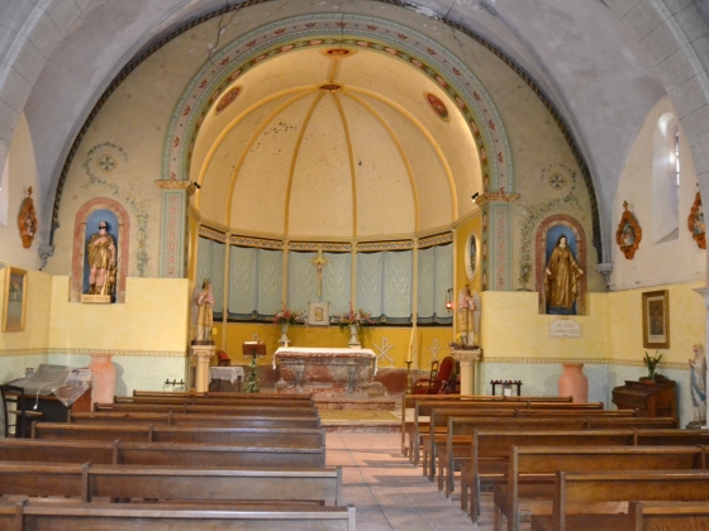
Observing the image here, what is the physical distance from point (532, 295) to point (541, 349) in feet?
3.29

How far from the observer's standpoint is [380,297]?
1971 centimetres

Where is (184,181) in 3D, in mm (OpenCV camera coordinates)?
(-3007, -1487, 14253)

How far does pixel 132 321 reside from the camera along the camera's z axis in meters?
13.9

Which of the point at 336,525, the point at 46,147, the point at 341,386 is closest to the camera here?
the point at 336,525

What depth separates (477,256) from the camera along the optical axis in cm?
1578

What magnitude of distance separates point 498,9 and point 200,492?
442 inches

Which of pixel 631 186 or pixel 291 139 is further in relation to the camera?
pixel 291 139

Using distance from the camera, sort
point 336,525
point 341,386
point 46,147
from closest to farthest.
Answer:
point 336,525 → point 46,147 → point 341,386

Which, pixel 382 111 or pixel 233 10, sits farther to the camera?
pixel 382 111

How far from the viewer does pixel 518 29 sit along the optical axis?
1368 cm

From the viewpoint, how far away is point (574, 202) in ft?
49.8

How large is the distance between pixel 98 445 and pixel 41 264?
29.8 ft

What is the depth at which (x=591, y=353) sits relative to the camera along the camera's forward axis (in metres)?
14.9

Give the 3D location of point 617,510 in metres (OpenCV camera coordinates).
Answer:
(1.68, 1.56, 5.26)

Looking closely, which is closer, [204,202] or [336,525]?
[336,525]

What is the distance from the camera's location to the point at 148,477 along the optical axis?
4.23 metres

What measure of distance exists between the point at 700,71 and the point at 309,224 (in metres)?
12.0

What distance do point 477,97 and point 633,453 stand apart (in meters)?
10.5

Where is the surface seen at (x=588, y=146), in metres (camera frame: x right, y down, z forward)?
(4.20, -2.15, 14.70)

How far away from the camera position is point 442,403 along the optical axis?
1017 cm

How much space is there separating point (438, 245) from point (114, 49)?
8789mm

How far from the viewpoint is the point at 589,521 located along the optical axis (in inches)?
203
